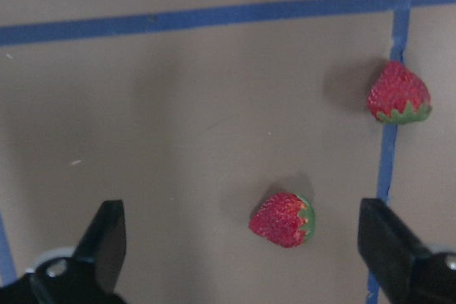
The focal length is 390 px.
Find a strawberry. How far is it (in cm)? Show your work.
Pixel: (400, 97)
Edges: (386, 123), (416, 76)
Size in pixels = √((416 − 386)² + (123 − 76)²) = 56 px
Actual size ≈ 2.9 cm
Depth = focal length × actual size / size in pixels = 390 × 2.9 / 56 = 20.2 cm
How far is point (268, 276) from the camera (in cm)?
26.4
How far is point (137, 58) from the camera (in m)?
0.203
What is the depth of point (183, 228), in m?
0.240
